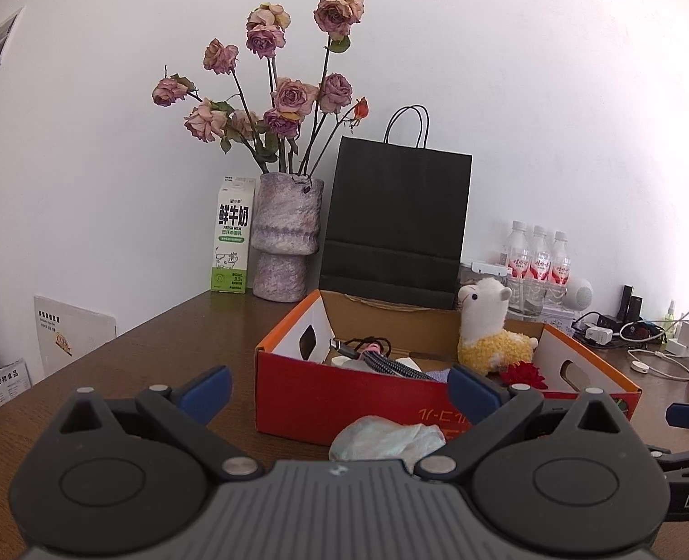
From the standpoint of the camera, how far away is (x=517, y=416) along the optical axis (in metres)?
0.076

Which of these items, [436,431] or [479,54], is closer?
[436,431]

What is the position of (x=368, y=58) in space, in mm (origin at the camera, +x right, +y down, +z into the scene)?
(57, -509, 658)

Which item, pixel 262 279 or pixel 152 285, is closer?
pixel 262 279

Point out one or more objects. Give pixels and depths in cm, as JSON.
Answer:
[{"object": "black paper bag", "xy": [395, 225], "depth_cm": 60.7}, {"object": "crumpled pale wad", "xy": [386, 438], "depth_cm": 17.5}, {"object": "milk carton", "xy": [233, 236], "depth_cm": 63.9}, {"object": "plush alpaca", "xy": [488, 327], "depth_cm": 37.7}]

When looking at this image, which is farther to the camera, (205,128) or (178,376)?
(205,128)

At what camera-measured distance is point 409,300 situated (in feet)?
2.035

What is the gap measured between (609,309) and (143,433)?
1.017 m

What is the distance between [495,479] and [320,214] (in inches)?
25.88

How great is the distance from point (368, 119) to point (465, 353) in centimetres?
54.1

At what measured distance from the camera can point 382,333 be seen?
44.4 centimetres

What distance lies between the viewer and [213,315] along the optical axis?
50.4 centimetres

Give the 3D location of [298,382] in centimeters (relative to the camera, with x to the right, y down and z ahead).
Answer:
(-3.1, 7.0, 22.3)

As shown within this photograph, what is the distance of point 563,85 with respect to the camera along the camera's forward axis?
635 mm

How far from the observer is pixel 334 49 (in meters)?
0.432

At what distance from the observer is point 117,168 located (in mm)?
720

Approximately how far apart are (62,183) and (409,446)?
112.2cm

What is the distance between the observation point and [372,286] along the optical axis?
620mm
